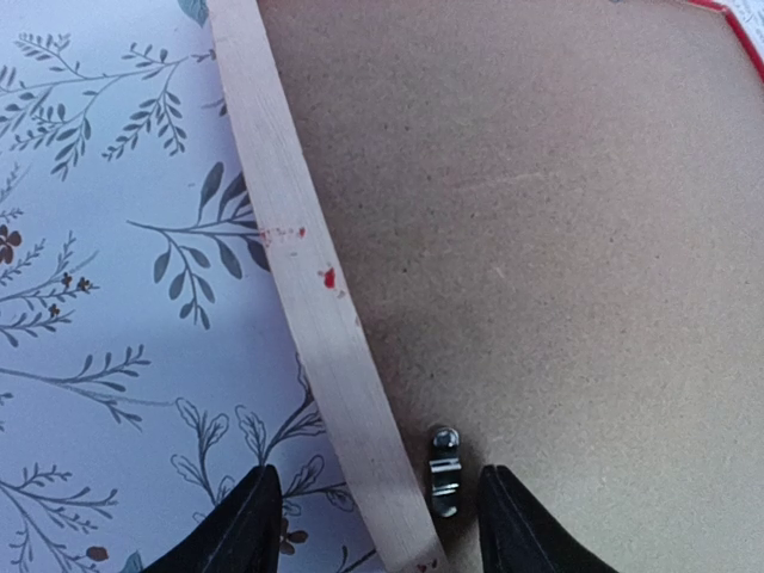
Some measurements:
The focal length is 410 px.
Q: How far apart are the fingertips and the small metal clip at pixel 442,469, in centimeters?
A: 1.7 cm.
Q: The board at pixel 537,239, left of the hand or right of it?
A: Right.
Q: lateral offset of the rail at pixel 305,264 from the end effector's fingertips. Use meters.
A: Left: 0.016 m.
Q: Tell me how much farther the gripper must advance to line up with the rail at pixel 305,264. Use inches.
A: 0.7 in.
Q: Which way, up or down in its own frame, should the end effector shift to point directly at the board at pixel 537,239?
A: Up.
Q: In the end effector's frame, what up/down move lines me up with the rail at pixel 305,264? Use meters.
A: Up: 0.052 m.
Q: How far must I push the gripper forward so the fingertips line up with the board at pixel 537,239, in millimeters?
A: 46 mm.
